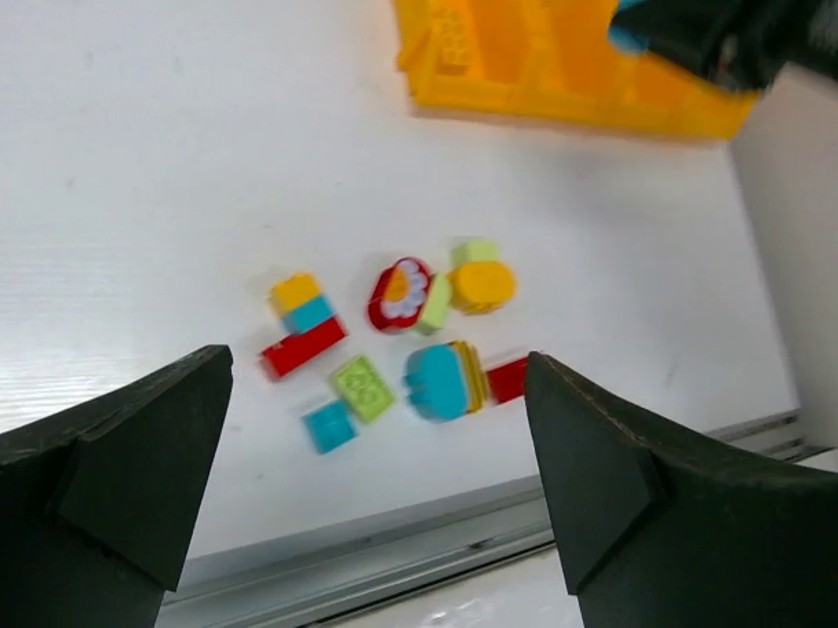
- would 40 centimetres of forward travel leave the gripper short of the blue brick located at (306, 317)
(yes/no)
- no
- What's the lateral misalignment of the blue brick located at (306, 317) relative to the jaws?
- left by 6.3 centimetres
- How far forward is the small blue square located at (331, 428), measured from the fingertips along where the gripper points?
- 10.3 centimetres
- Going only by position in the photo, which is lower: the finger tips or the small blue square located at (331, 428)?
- the small blue square located at (331, 428)
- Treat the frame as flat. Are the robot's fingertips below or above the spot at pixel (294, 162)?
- below
